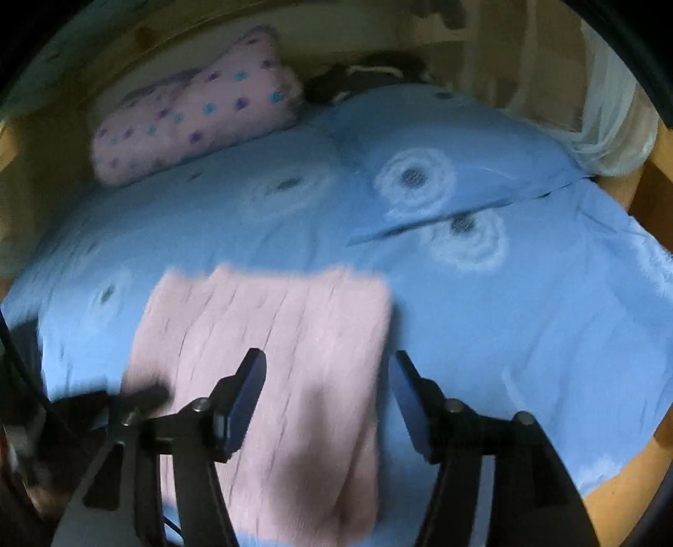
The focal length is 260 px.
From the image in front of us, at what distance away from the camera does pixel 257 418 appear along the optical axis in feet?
0.502

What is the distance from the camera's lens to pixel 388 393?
7.42 inches

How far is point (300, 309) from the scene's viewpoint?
204 millimetres

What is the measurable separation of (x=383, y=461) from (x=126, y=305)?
401 mm

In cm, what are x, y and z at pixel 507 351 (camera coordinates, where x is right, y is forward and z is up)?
(16.4, 18.5, -5.8)

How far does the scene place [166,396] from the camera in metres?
0.169

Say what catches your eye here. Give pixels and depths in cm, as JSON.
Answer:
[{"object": "blue pillow", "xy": [442, 147], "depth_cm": 30.5}, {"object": "blue duvet", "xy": [526, 337], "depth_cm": 18.6}, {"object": "pink knitted garment", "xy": [269, 337], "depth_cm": 19.2}]

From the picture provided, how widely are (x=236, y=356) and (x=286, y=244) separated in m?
0.183

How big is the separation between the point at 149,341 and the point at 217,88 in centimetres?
75.2

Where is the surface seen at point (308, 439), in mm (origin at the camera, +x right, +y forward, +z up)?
(-11, 140, -95)

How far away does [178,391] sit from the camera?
173mm

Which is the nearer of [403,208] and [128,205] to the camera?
[403,208]

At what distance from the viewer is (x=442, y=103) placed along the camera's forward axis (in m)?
0.427

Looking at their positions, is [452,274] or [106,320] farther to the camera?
[106,320]

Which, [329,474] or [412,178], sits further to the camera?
[412,178]

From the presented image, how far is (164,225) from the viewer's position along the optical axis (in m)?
0.450

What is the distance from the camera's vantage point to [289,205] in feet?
1.287

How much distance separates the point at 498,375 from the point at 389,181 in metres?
0.273
